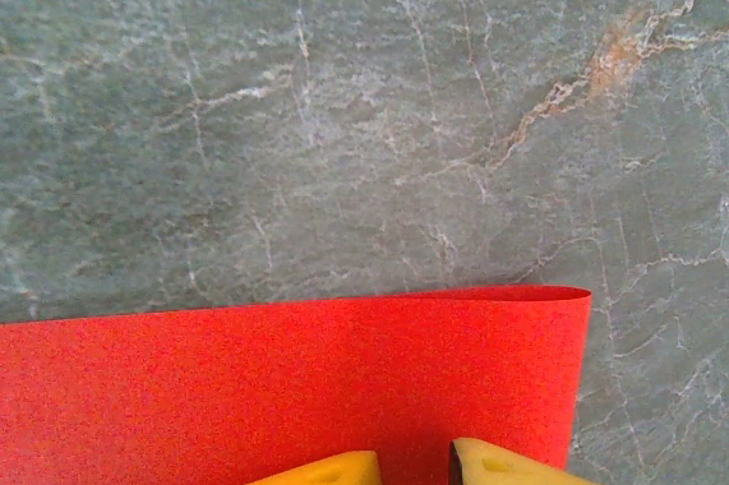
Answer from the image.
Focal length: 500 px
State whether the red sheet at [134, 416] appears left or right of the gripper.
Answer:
left
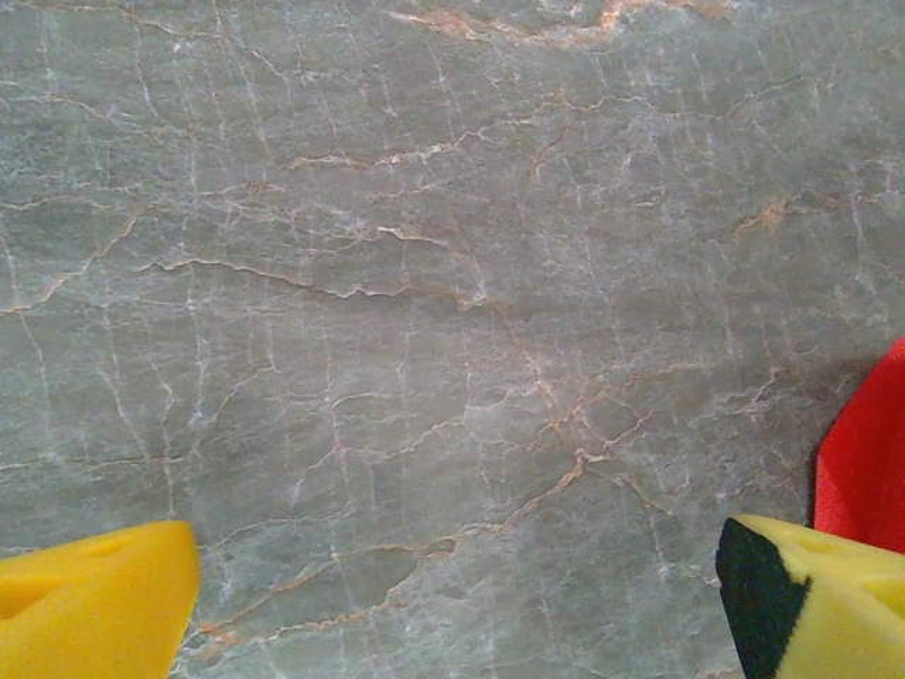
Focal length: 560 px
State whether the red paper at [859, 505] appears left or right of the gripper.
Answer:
right
